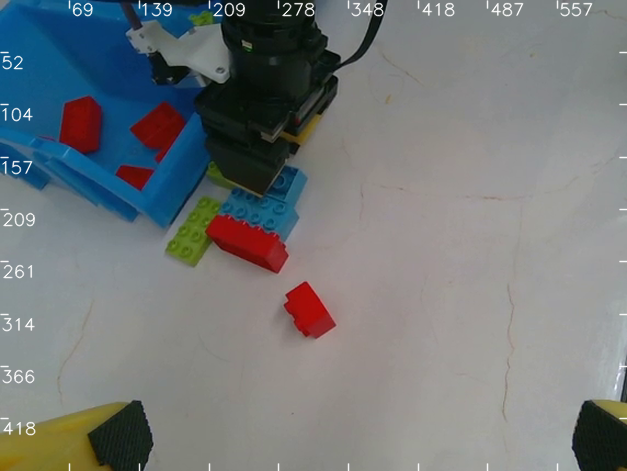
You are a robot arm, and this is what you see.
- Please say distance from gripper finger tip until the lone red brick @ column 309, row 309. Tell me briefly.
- Straight-line range from the fingertips to the lone red brick @ column 309, row 309: 220 millimeters.
